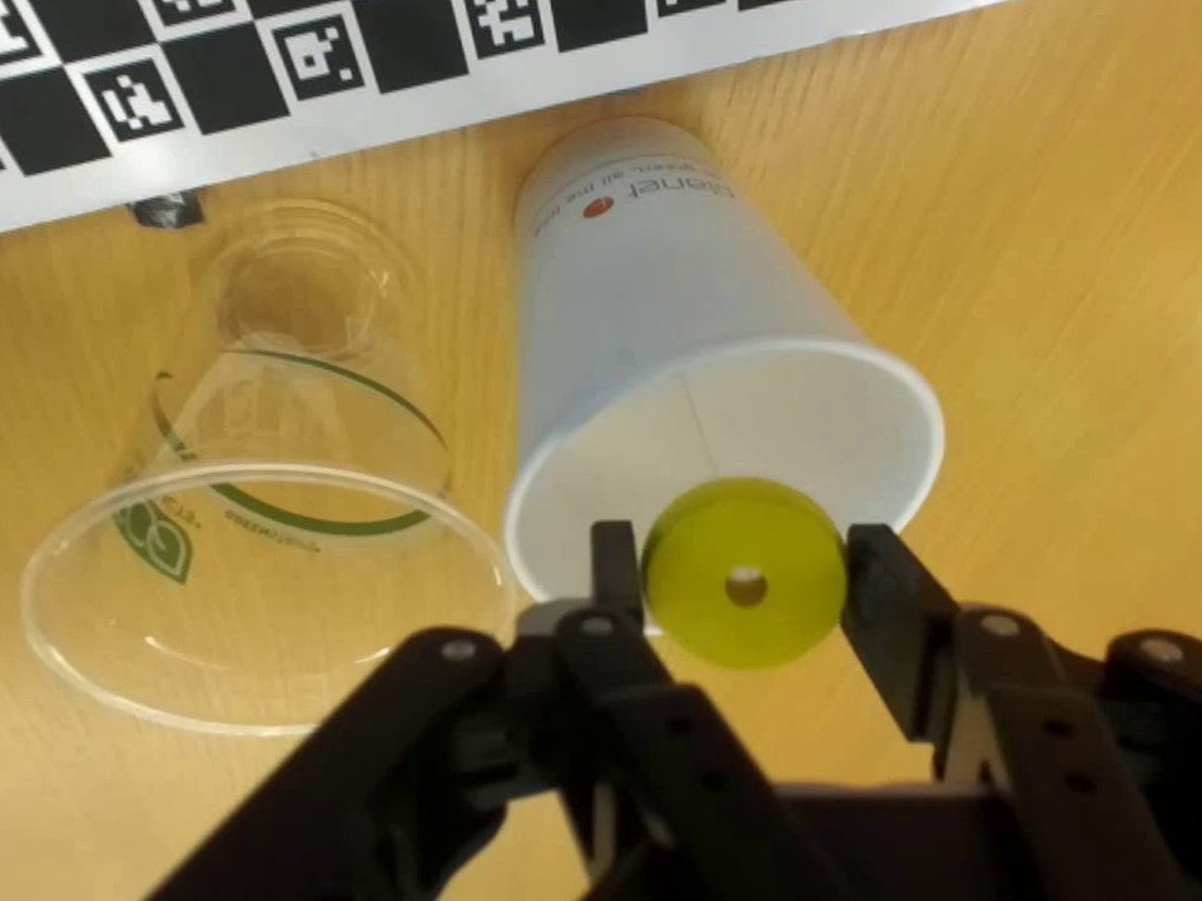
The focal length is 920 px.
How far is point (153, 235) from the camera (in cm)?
23.5
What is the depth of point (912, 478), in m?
0.183
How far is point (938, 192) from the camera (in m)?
0.264
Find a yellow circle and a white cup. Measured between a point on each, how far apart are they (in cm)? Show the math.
Yellow circle: pixel (745, 627), depth ≈ 16.2 cm
White cup: pixel (636, 262), depth ≈ 17.9 cm
Gap across the image ≈ 7.1 cm
Depth gap = 17.9 − 16.2 = 1.7 cm
Total distance = √(gap across the image² + depth gap²) = √(7.1² + 1.7²) = 7.3 cm
